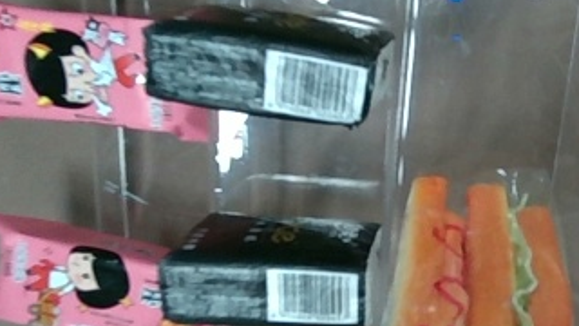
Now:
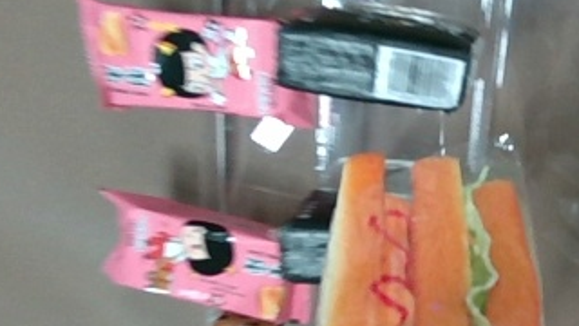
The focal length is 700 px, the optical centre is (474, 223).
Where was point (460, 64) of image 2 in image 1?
[362, 71]
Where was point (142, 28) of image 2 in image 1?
[11, 27]
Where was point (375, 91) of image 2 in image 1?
[263, 102]
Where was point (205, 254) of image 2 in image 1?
[94, 284]
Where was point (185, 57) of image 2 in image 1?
[66, 61]
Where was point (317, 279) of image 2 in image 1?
[204, 320]
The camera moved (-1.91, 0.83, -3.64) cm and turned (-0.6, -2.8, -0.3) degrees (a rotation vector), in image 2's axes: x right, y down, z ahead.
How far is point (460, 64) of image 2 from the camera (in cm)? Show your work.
Match in image 1: (362, 71)
Lens distortion: small
Corrected for the turn = (362, 71) rotated by (0.6, 2.8, 0.3) degrees = (397, 64)
Disparity in x = 397 - 460 = -63 px
Pixels from centre = 397 - 474 = -77 px
Depth = (focal length × move right - pixels from centre × move ahead) / disparity = (700 × (-1.91) - (-77) × (-3.64)) / (-63) = (-1337 - 280.28) / (-63) = -1617.28 / (-63) = 25.7 cm
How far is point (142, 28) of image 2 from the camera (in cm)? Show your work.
Match in image 1: (11, 27)
Lens distortion: too large to triangulate
Depth ≈ 33.5 cm
